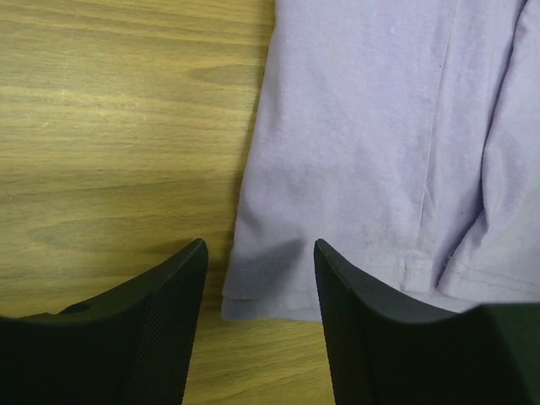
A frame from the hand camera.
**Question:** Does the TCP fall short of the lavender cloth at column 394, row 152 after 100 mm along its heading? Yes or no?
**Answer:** no

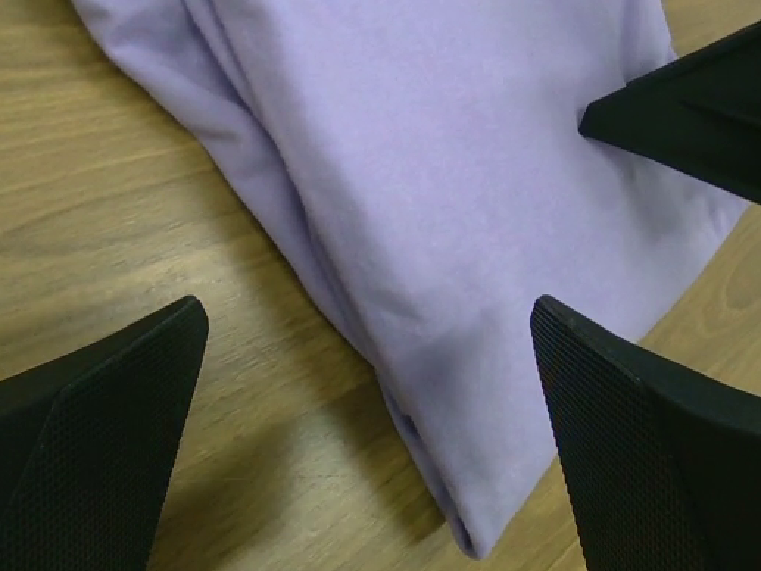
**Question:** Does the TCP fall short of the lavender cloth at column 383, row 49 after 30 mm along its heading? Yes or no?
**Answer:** yes

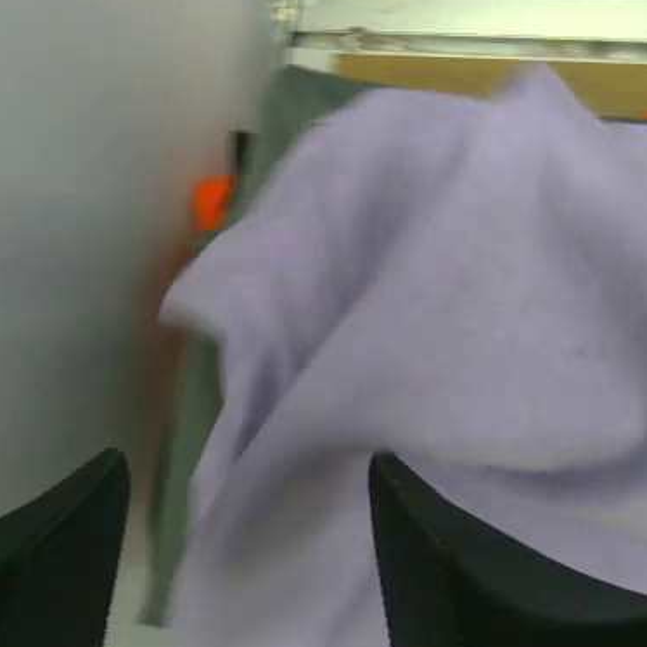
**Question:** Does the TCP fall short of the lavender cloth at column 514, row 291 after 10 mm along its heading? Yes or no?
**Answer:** yes

